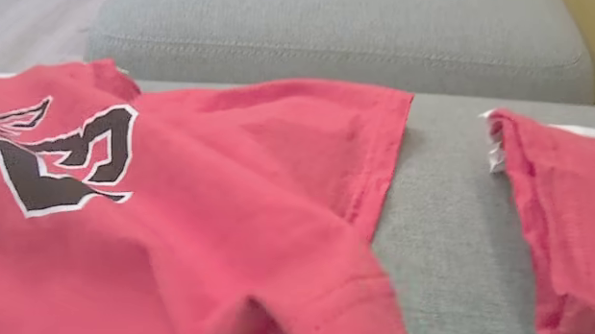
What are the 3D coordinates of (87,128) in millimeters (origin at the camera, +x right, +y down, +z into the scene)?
(-100, -17, 243)

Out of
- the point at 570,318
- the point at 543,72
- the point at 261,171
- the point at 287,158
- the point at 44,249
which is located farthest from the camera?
the point at 543,72

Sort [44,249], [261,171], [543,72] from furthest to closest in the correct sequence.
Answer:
[543,72] → [261,171] → [44,249]

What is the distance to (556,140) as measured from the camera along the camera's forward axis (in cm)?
21.4

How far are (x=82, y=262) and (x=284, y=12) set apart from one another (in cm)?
39.7

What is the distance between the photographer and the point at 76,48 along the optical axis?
4.191 ft

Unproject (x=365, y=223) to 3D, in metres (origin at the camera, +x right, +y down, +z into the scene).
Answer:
(0.032, 0.026, 0.220)

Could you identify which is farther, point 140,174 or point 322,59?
point 322,59

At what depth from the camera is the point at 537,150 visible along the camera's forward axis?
8.01 inches

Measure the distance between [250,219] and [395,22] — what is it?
0.400m

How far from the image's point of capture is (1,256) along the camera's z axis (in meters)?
0.198

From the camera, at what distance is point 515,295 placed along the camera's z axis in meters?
0.192

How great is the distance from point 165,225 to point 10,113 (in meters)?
0.160

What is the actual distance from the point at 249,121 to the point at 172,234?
0.102 metres

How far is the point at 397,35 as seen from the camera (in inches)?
19.53

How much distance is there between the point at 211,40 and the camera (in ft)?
1.676

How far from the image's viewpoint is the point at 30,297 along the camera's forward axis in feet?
0.597

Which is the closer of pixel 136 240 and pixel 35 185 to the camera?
pixel 136 240

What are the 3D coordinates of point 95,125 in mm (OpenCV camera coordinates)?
(-96, -19, 241)

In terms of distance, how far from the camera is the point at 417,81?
1.589 ft

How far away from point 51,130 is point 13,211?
0.078 m

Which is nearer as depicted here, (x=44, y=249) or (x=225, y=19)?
(x=44, y=249)

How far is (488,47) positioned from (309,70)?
0.177 metres
